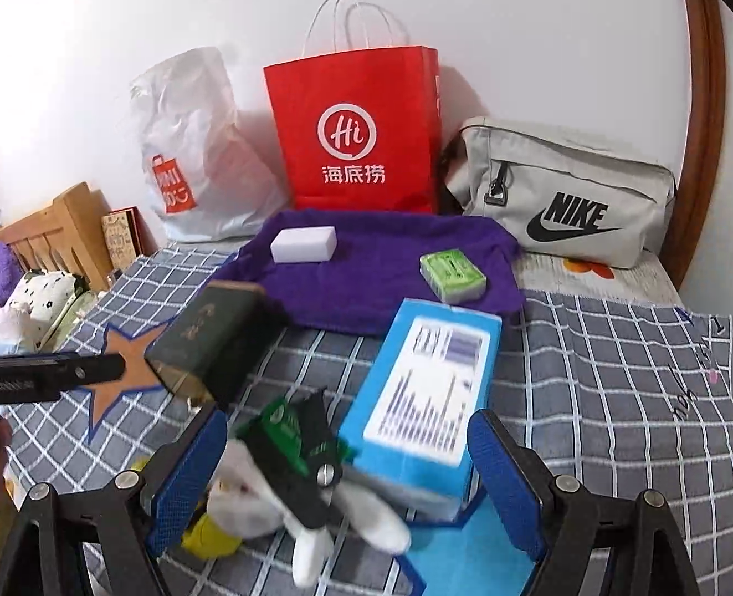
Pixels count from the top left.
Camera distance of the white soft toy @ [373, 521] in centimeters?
It's roughly 17.7 centimetres from the lens.

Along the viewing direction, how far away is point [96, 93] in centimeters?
54.6 centimetres, roughly.

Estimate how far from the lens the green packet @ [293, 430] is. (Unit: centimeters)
About 22.4 centimetres from the camera.

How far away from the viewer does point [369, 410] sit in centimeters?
The depth is 21.6 centimetres.

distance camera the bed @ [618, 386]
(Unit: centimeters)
Around 25.8 centimetres.

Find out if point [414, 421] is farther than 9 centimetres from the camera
yes

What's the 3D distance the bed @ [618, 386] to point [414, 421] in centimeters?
Approximately 22.2 centimetres.

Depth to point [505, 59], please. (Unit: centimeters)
The camera is 40.3 centimetres from point [505, 59].

